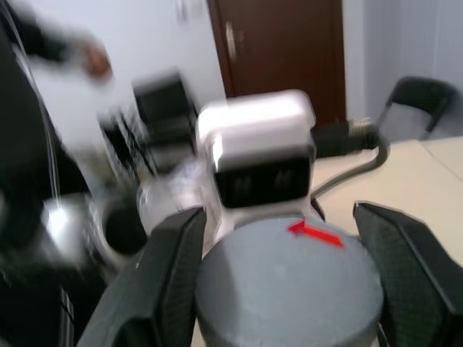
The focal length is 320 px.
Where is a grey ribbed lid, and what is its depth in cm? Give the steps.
Location: (289, 304)
Opposite edges: (196, 300), (382, 300)
Apparent size = 382 - 196 = 186 px
Physical size: about 4.4 cm
Depth = focal length * physical size / apparent size = 320 * 4.4 / 186 = 7.6 cm
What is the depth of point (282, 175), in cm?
13.5
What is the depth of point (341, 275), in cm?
7.6
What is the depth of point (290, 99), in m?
0.129
